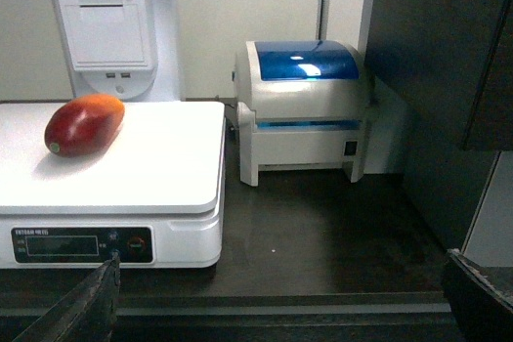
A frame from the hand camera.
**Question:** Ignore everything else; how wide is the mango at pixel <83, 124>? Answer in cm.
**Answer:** 9 cm

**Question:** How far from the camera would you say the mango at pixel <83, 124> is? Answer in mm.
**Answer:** 407 mm

